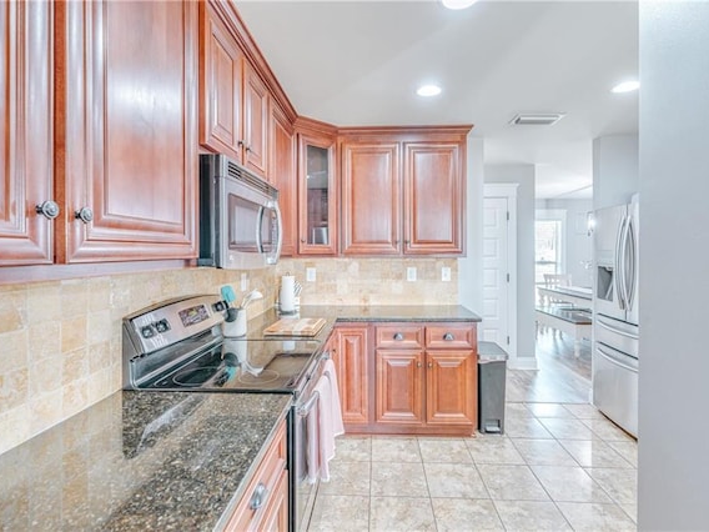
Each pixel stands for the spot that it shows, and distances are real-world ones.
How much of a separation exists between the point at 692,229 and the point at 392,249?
7.83ft

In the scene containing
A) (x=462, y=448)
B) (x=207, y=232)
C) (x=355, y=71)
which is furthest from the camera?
(x=462, y=448)

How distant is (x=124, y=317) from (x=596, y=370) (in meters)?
3.58

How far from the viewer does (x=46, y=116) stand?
695 mm

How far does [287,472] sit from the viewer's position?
1.33 meters

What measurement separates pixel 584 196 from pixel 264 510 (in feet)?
27.5

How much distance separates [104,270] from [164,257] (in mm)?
216

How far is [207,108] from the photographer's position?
4.60ft

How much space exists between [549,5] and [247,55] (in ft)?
4.43

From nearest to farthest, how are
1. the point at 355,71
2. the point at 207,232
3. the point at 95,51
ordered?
the point at 95,51, the point at 207,232, the point at 355,71

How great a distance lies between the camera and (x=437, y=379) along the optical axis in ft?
9.25

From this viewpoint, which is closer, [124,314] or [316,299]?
[124,314]

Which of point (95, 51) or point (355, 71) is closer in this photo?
point (95, 51)

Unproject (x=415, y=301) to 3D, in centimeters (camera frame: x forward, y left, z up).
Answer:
(339, -54, -31)

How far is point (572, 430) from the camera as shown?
2.96 metres

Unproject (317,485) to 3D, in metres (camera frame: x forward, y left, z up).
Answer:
(2.00, 0.19, -1.14)

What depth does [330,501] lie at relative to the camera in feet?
6.96

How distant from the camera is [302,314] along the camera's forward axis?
295cm

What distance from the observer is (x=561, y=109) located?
2.75 meters

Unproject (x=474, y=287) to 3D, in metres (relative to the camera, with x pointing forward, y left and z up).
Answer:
(3.44, -1.09, -0.20)

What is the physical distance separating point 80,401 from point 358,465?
1803 mm

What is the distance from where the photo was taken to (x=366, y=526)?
1.93 meters

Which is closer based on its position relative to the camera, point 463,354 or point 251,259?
point 251,259
